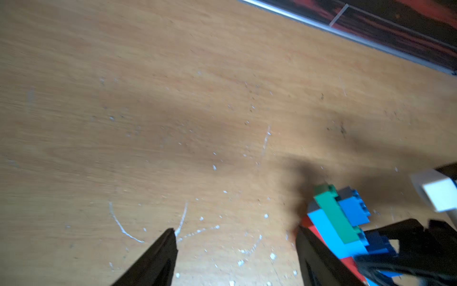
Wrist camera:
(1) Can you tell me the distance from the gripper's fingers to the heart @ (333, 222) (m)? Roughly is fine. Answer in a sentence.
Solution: The gap from the gripper tips to the heart @ (333, 222) is around 0.16 meters.
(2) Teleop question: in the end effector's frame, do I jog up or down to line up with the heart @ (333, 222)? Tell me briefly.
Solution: The gripper should go down.
